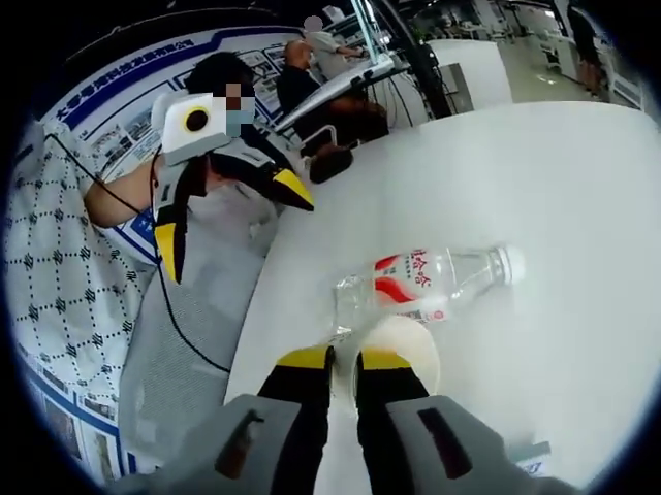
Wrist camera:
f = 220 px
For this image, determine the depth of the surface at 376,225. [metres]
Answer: The surface at 376,225 sits about 0.27 metres away.
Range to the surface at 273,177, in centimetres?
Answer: The surface at 273,177 sits about 19 centimetres away.
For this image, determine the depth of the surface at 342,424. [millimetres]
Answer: It's about 150 millimetres away.
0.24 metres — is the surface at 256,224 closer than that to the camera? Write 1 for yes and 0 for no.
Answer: 0
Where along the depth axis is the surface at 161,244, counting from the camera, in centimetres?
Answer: I'd estimate 13 centimetres.
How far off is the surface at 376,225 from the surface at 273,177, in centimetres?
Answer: About 14 centimetres, straight-line.
